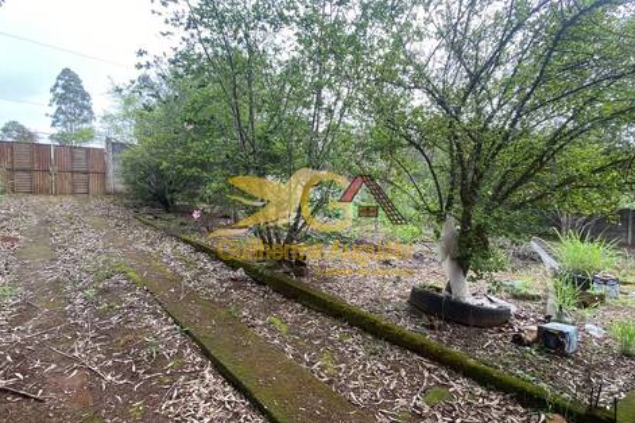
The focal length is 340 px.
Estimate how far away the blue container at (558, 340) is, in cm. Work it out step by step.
Endpoints: (537, 337), (578, 337)
Actual size ≈ 27.5 cm
Size in pixels = 578 − 537 = 41 px
Distance from the camera = focal length × actual size / size in pixels = 340 × 27.5 / 41 = 228.0 cm
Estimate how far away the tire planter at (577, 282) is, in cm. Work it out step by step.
Endpoints: (563, 277), (592, 281)
Actual size ≈ 31.0 cm
Size in pixels = √((592 − 563)² + (281 − 277)²) = 29 px
Distance from the camera = focal length × actual size / size in pixels = 340 × 31.0 / 29 = 363.4 cm
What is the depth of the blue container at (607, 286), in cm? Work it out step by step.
Endpoints: (591, 286), (620, 286)
Actual size ≈ 30.6 cm
Size in pixels = 620 − 591 = 29 px
Distance from the camera = focal length × actual size / size in pixels = 340 × 30.6 / 29 = 358.8 cm
